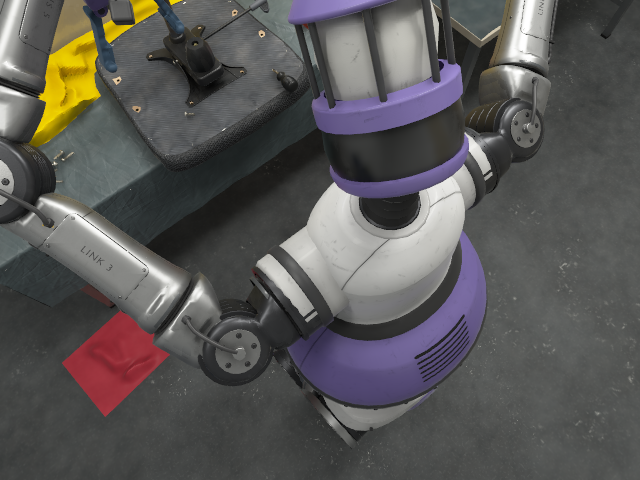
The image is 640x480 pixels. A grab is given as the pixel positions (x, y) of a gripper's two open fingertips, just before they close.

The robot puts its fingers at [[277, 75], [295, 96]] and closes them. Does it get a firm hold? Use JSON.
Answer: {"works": true}

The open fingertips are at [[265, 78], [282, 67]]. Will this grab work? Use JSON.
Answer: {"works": false, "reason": "misses"}

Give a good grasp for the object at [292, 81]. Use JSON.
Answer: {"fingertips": [[276, 87], [300, 83]]}

